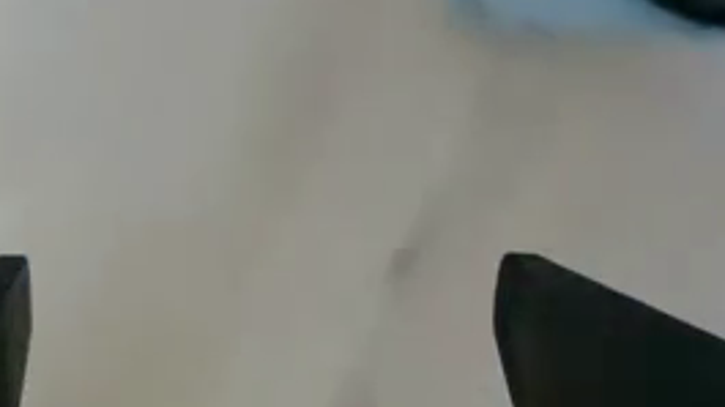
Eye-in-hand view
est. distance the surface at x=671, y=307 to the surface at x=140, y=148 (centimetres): 20.1
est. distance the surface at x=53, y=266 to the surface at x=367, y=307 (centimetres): 12.0
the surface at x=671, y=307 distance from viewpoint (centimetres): 35.3
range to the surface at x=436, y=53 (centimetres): 32.7
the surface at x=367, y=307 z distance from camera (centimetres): 34.2
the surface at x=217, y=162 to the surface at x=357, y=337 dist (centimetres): 8.4
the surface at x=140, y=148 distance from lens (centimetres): 32.2
